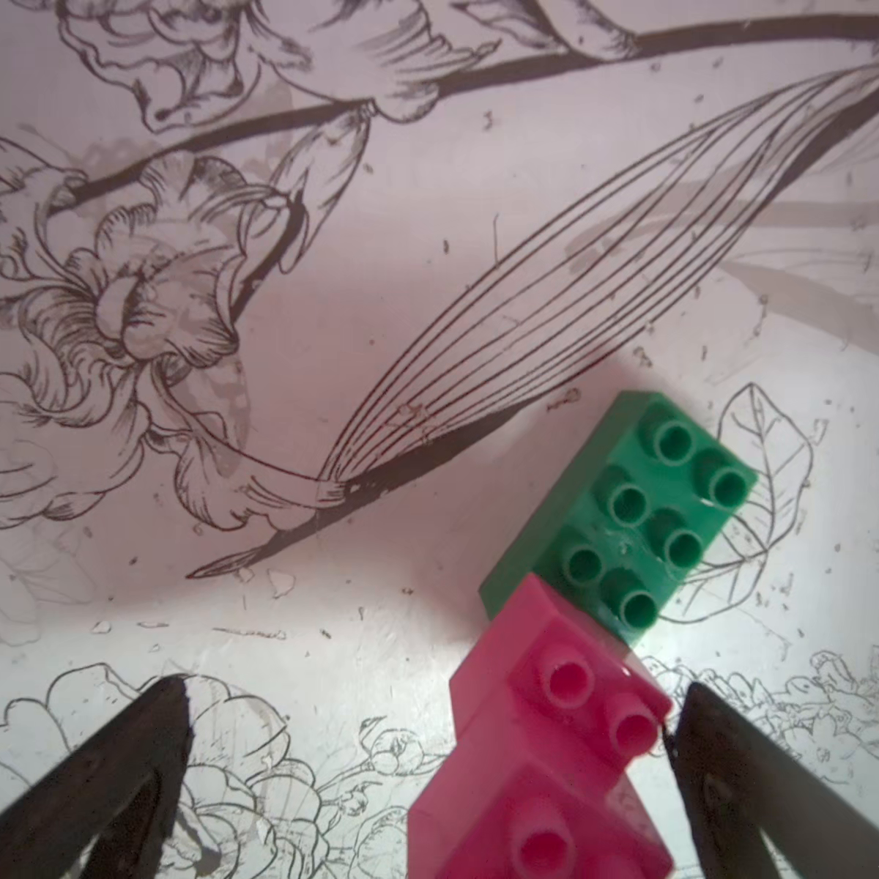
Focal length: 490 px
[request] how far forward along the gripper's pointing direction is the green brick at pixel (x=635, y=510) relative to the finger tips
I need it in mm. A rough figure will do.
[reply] 29 mm
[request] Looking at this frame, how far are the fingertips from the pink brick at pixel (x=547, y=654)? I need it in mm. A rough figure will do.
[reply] 24 mm
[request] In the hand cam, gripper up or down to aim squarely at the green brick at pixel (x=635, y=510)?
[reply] Up
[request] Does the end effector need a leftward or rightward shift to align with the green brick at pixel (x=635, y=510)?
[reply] Right
